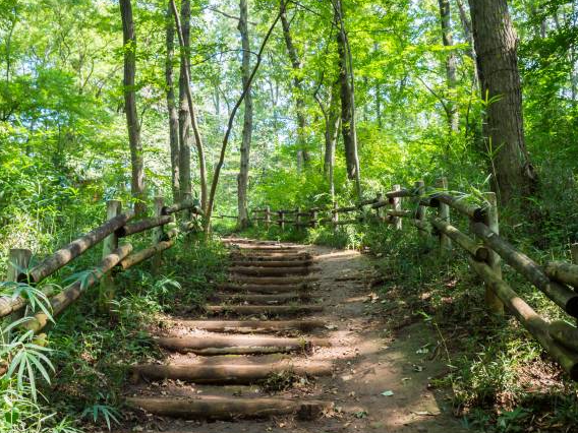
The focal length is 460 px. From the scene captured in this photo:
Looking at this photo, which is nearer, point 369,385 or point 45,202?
point 369,385

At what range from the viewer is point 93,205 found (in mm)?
6841

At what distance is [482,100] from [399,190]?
2.29m

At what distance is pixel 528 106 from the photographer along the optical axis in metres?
11.4

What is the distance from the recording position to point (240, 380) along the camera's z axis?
412 cm

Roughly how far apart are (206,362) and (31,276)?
6.63ft

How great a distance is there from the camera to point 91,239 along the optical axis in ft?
13.2

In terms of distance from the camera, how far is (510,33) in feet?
18.3

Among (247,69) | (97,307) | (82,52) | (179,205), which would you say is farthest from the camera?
(82,52)

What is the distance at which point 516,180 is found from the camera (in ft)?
18.0

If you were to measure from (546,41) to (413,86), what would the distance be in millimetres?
6031

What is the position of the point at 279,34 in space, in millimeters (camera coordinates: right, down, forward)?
(-441, -8301, 20799)

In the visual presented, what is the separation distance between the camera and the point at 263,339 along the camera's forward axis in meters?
4.88

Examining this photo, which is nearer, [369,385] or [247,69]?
[369,385]

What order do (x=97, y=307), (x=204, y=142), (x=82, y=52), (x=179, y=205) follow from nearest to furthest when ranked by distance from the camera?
(x=97, y=307) → (x=179, y=205) → (x=82, y=52) → (x=204, y=142)

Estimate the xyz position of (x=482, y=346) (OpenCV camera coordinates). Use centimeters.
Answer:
(147, 98, 346)

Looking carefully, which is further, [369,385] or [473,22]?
[473,22]

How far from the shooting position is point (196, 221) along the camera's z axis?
28.1 feet

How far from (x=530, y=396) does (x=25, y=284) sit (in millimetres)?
3296

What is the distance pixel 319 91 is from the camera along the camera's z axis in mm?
14894

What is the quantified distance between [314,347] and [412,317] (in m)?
1.09

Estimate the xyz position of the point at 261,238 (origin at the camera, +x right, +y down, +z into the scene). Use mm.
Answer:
(-1002, 782, 16340)

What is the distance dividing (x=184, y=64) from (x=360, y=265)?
499cm
